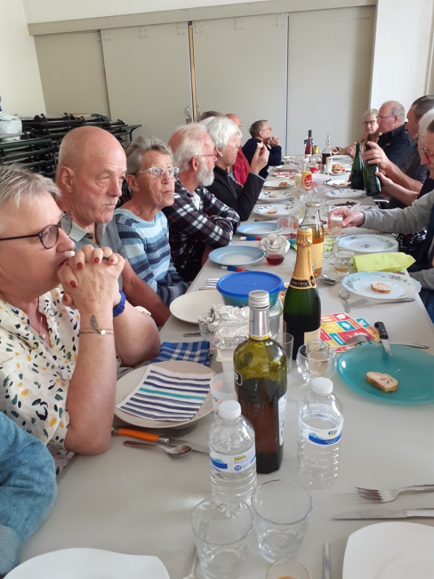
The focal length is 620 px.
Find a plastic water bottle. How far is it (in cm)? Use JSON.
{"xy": [319, 434], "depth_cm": 95.1}
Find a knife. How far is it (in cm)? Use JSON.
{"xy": [156, 438], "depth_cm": 108.0}
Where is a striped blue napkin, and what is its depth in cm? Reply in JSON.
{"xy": [167, 395], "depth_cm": 118.5}
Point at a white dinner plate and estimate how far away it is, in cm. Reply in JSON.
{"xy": [172, 367], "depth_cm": 127.8}
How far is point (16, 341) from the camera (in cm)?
111.7
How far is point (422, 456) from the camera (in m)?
1.011
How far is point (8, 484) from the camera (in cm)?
93.9
